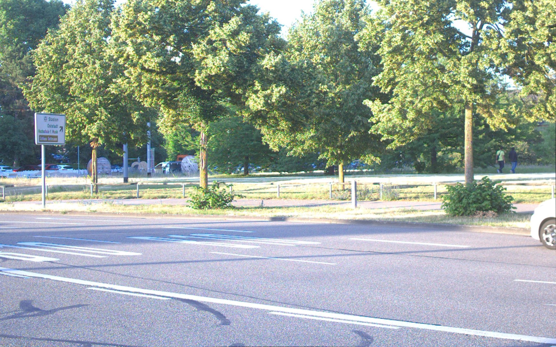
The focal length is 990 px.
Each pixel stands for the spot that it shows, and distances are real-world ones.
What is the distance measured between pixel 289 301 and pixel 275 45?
74.5ft

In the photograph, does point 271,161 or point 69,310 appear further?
point 271,161

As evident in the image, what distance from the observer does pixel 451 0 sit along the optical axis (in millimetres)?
25407

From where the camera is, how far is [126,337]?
8.78 m

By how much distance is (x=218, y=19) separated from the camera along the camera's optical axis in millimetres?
32501

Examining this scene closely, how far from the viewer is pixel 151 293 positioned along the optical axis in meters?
11.8

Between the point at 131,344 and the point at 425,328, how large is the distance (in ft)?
9.23

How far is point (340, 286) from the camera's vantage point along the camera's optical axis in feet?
41.5

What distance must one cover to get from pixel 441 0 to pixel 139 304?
16.9m

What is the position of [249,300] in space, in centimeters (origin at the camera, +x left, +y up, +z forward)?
(30, -146, 1109)

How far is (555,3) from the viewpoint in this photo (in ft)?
81.8

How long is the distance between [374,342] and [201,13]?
2569 centimetres

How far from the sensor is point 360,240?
20.9 meters

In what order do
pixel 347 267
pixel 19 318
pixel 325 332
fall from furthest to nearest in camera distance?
pixel 347 267 > pixel 19 318 > pixel 325 332

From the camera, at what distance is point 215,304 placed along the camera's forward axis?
10.9m

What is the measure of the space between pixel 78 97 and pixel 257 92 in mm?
17115

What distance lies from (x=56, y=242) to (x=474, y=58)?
11.8 metres

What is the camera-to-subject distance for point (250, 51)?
32.1m

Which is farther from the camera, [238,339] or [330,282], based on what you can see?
[330,282]

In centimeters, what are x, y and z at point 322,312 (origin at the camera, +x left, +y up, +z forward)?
(-48, -149, 1039)

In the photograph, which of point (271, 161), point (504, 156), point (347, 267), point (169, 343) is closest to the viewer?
point (169, 343)

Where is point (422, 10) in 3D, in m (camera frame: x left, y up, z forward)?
(-3.64, 3.96, 24.74)

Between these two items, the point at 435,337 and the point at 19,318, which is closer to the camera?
the point at 435,337
